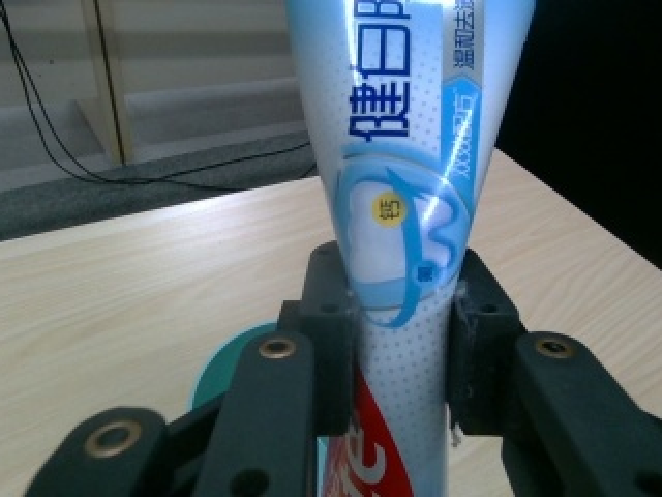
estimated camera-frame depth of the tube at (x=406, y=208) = 8 centimetres.
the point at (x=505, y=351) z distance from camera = 8 centimetres.
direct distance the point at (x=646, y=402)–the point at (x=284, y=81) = 191 centimetres.
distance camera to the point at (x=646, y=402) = 35 centimetres.
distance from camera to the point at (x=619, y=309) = 42 centimetres.
